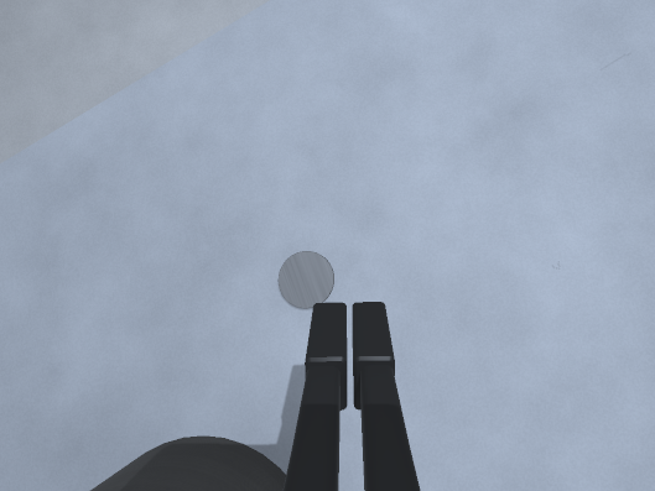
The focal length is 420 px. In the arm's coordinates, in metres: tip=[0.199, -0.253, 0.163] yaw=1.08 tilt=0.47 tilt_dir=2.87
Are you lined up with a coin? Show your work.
Coin: at (306, 278)
Going straight down, the gripper lands at: (367, 306)
Offset right in the picture ≈ -0.024 m
Offset up in the picture ≈ 0.010 m
Picture right, in the arm's axes = (cos(yaw), sin(yaw)) = (cos(1.08), sin(1.08)) = (0.471, 0.882)
Picture up, in the arm's axes = (-sin(yaw), cos(yaw)) = (-0.882, 0.471)
Move = offset right × picture right + offset up × picture up = -0.024 × (0.471, 0.882) + 0.010 × (-0.882, 0.471) = (-0.020, -0.016) m
Target = tip + move = (0.199, -0.253) + (-0.020, -0.016) = (0.179, -0.269) m
Distance to move = √((-0.020)² + (-0.016)²) = 0.026 m
Lined up (within 0.02 m)? 0.026 ≥ 0.02, so no
